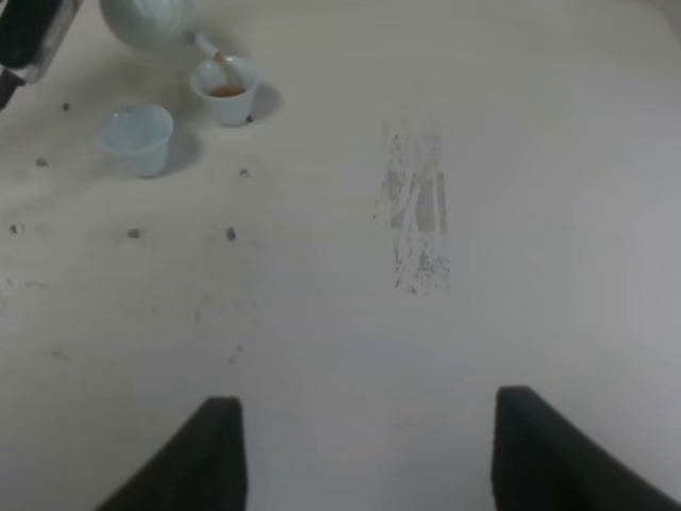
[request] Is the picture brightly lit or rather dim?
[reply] Rather dim
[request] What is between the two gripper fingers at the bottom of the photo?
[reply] Nothing, just the bare surface
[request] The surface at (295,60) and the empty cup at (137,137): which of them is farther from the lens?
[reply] surface at (295,60)
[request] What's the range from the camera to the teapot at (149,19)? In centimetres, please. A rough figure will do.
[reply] 47
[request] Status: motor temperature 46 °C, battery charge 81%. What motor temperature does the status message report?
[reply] The motor temperature is reported as 46 °C.
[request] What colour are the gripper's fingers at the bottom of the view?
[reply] Black
